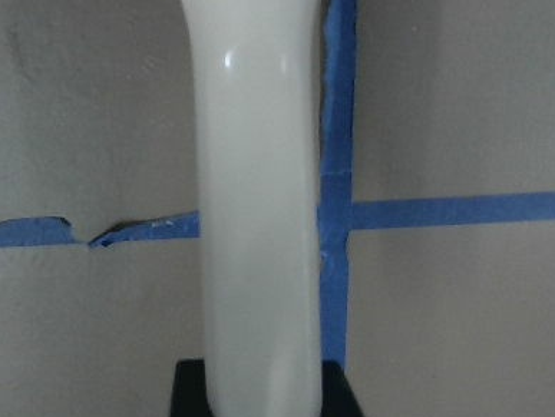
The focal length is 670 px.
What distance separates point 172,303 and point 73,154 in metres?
0.061

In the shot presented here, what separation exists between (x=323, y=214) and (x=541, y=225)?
7.1 cm

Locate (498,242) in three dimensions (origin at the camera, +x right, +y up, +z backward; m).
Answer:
(0.071, -0.011, -0.227)

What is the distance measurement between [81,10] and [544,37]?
13.3cm

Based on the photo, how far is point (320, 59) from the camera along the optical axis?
19.3 centimetres

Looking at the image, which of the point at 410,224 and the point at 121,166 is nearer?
the point at 121,166

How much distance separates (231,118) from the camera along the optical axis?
0.414ft

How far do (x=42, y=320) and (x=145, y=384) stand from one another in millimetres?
44

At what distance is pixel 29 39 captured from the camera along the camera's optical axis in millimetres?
180

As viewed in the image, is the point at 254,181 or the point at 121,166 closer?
the point at 254,181

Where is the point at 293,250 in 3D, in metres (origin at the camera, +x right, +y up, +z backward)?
(0.003, -0.008, -0.133)

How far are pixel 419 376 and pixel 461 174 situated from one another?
0.256 ft

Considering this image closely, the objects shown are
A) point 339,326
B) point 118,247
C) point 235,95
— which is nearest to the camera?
point 235,95

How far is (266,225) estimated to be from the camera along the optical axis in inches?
5.14

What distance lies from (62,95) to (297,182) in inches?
3.63

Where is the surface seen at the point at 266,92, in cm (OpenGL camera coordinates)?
(-0.2, 2.2, -12.6)

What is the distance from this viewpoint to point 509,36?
197 mm

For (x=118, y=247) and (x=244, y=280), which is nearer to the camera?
(x=244, y=280)

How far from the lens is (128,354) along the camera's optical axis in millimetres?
230

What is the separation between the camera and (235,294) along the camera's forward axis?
0.434 feet

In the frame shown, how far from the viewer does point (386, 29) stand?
0.192 metres

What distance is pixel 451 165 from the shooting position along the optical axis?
213mm

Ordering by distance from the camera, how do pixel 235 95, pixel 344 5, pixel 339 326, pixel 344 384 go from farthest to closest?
pixel 339 326 > pixel 344 5 > pixel 344 384 > pixel 235 95
